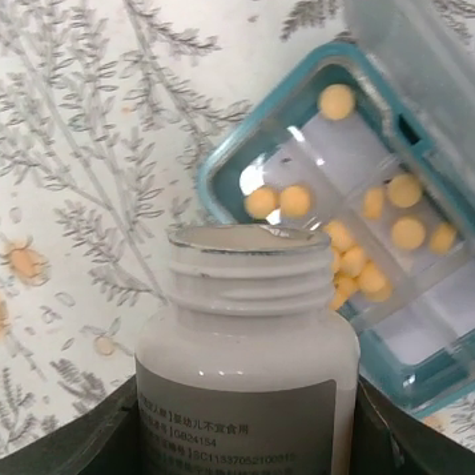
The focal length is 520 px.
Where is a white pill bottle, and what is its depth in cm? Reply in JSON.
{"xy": [246, 363], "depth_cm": 9.7}
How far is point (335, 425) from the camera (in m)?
0.107
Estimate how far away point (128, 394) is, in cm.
12.1
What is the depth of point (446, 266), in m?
0.169
